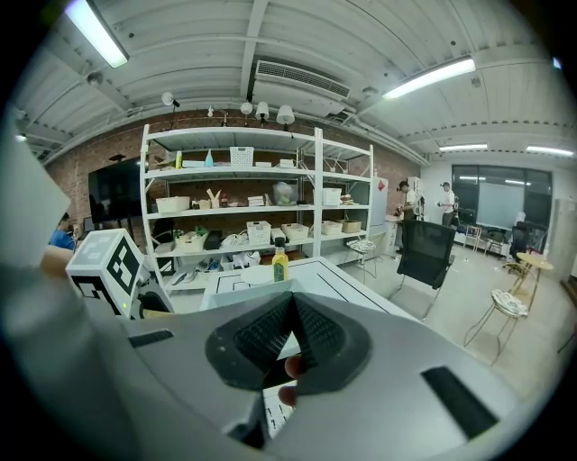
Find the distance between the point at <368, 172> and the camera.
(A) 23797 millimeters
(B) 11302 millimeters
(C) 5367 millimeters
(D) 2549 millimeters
D

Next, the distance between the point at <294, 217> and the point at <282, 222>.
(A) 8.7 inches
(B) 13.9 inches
A

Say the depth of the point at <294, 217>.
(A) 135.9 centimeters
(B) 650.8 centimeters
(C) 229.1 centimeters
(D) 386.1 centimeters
C

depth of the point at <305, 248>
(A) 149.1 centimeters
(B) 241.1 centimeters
B

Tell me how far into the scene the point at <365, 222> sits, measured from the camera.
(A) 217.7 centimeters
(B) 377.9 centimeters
A

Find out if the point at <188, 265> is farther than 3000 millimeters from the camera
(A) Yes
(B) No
B

